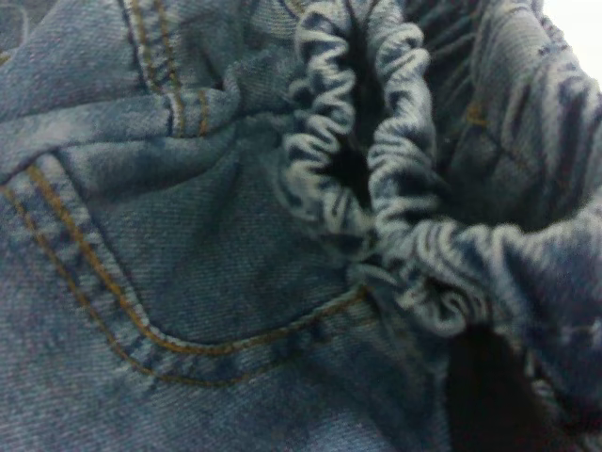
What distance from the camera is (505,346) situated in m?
0.113

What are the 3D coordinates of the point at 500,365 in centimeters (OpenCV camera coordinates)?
(3.5, 2.4, 10.6)

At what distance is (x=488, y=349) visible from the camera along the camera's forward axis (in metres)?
0.111

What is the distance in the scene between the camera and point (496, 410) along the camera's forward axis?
92 mm

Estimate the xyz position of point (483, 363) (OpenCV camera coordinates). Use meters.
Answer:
(0.032, 0.024, 0.106)

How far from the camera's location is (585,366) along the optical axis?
0.343ft

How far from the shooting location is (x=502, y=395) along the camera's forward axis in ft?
0.316

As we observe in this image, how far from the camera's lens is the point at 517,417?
0.295 feet

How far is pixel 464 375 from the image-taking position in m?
0.107

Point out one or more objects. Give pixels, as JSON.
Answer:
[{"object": "gathered waistband", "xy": [376, 160]}]

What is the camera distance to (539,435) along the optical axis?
0.085 metres
